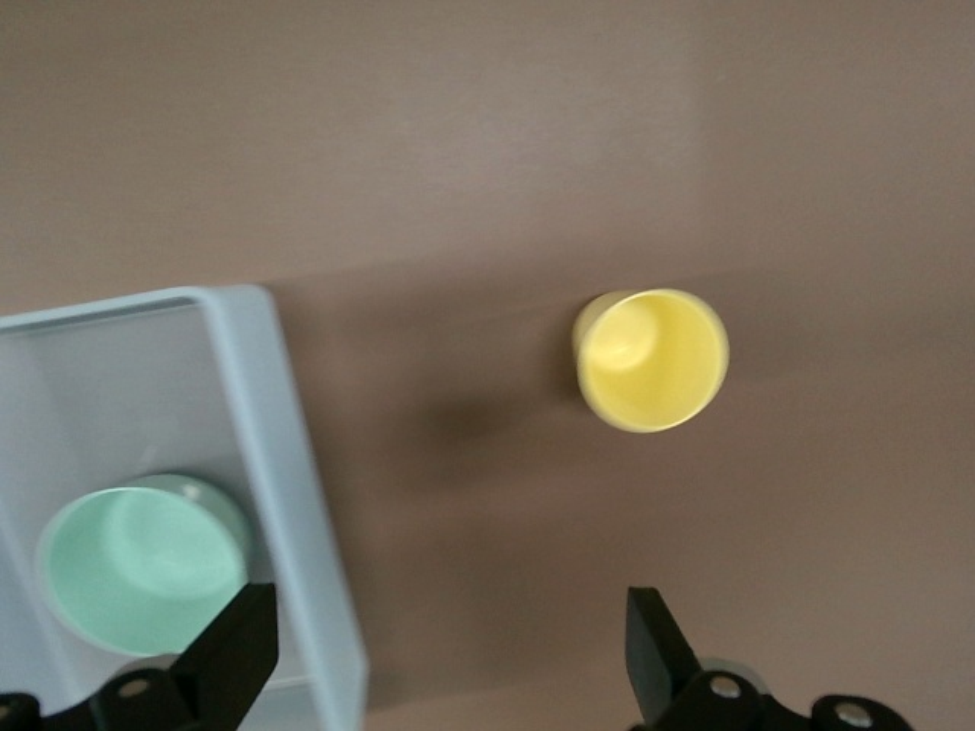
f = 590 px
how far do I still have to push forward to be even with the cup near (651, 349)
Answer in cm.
23.0
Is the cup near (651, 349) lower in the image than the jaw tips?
no
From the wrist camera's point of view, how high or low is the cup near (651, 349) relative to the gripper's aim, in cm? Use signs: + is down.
-5.7
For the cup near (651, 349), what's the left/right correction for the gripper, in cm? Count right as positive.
+11.4
